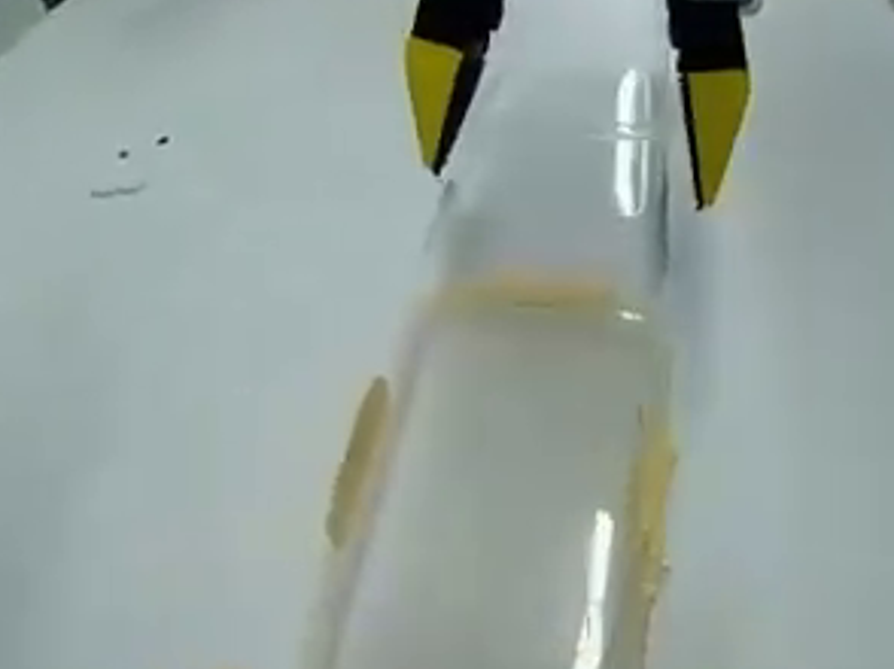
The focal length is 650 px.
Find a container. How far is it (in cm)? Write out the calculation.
Position in the image: (506, 472)
Opposite edges: (359, 415), (672, 461)
Apparent span = √((672 − 359)² + (461 − 415)²) = 316 px
Physical span ≈ 11.3 cm
Depth = focal length × physical span / apparent span = 650 × 11.3 / 316 = 23.2 cm
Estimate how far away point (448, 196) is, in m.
0.32
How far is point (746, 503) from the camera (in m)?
0.21
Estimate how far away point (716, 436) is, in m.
0.23
